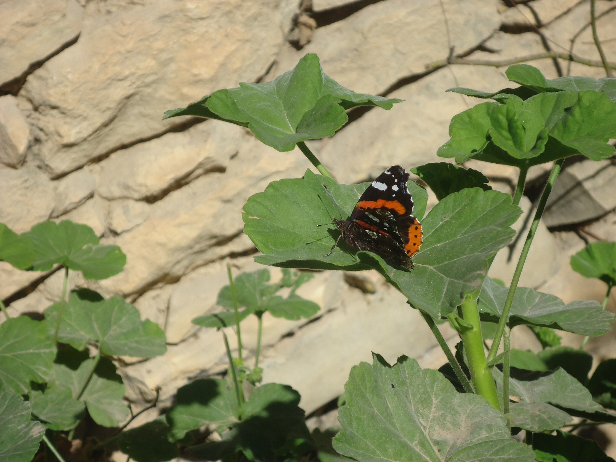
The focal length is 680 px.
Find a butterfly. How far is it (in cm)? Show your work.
Position in the image: (384, 220)
Edge pixels: (384, 259), (387, 169)
Apparent size = sqrt((387 - 384)^2 + (259 - 169)^2) = 90 px
True size: about 3.6 cm
Distance from the camera = focal length * true size / apparent size = 680 * 3.6 / 90 = 27.2 cm
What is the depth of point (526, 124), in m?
0.243
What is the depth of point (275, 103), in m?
0.292
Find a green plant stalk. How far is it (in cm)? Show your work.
Position in the image: (523, 260)
Edge pixels: (488, 360), (560, 159)
Apparent size = sqrt((560 - 488)^2 + (360 - 159)^2) = 214 px
True size: about 7.9 cm
Distance from the camera = focal length * true size / apparent size = 680 * 7.9 / 214 = 25.1 cm
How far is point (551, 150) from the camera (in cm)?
25.2
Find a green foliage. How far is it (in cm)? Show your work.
Position in the image: (436, 259)
Edge pixels: (244, 220), (505, 244)
Apparent size = sqrt((505 - 244)^2 + (244 - 220)^2) = 262 px
True size: about 9.4 cm
Distance from the camera = focal length * true size / apparent size = 680 * 9.4 / 262 = 24.4 cm
